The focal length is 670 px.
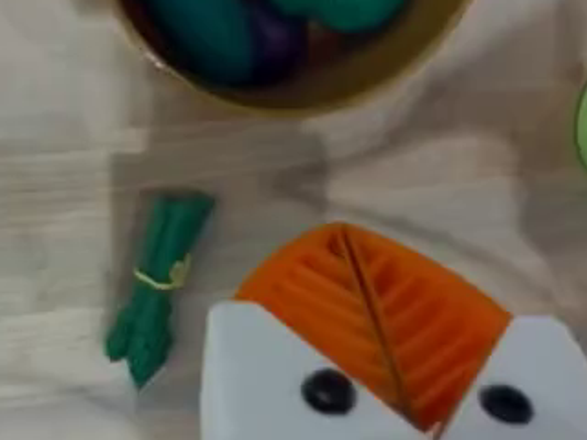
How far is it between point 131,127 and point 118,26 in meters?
0.046

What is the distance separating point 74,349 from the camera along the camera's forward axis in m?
0.330

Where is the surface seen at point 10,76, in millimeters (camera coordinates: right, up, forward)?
(-129, 67, 293)

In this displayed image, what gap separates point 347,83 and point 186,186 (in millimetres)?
104

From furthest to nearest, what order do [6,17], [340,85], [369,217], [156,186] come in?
[369,217] → [156,186] → [6,17] → [340,85]

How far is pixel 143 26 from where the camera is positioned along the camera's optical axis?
245 millimetres

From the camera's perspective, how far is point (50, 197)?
30.9 centimetres

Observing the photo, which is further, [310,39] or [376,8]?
[310,39]

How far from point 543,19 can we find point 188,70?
18.8 centimetres

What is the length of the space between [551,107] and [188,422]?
0.820 feet

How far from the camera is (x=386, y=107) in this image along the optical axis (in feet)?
1.128

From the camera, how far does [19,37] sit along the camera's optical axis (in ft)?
0.955

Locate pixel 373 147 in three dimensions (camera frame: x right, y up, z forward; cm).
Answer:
(3.8, 3.6, 34.7)

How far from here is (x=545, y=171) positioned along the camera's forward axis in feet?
1.237

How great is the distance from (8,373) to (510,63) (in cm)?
29.7

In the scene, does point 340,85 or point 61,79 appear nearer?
point 340,85

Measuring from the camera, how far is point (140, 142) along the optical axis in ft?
1.033

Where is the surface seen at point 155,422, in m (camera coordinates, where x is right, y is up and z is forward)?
(-0.075, -0.110, 0.352)

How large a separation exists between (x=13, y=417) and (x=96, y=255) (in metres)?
0.100

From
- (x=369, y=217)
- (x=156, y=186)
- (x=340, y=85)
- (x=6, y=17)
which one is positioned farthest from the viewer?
(x=369, y=217)

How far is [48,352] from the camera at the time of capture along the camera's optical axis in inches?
12.86

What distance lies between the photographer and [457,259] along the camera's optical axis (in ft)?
1.232
